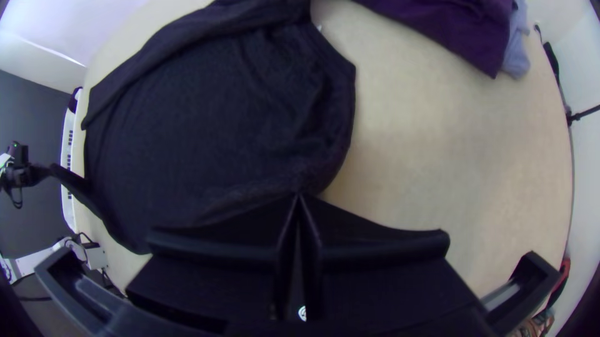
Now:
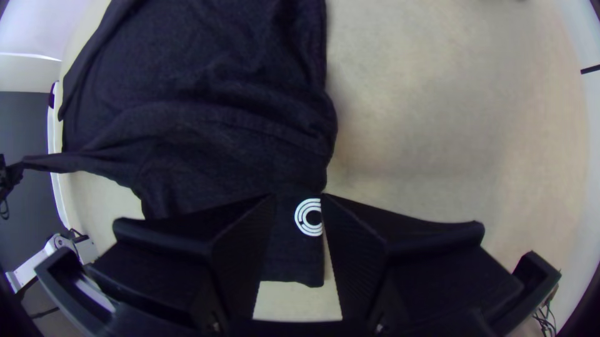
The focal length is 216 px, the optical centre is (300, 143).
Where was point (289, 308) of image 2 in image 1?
hidden
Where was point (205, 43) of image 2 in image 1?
[253, 112]
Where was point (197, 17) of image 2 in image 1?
[245, 84]
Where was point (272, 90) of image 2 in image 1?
[311, 168]
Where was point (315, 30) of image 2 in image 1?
[346, 120]
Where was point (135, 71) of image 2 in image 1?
[179, 115]
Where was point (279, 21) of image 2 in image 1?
[318, 109]
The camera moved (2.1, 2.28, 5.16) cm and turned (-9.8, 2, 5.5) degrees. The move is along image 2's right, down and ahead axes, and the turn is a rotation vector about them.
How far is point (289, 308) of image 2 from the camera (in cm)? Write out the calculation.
Same point in image 1: hidden, so can't triangulate
Estimated depth ≈ 15.7 cm
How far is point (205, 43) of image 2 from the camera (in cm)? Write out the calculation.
Same point in image 1: (253, 112)
Lens distortion: too large to triangulate
Estimated depth ≈ 15.9 cm
